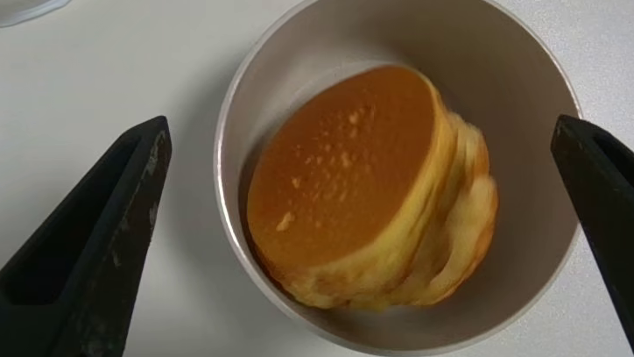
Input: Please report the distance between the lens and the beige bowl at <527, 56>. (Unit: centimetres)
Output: 19.7
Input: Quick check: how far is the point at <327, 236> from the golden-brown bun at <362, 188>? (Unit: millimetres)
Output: 18
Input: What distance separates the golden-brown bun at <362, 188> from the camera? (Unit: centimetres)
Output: 17.6
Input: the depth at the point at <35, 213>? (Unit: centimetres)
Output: 22.5
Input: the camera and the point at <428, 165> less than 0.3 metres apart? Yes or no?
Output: Yes.
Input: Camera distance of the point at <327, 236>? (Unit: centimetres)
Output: 17.5
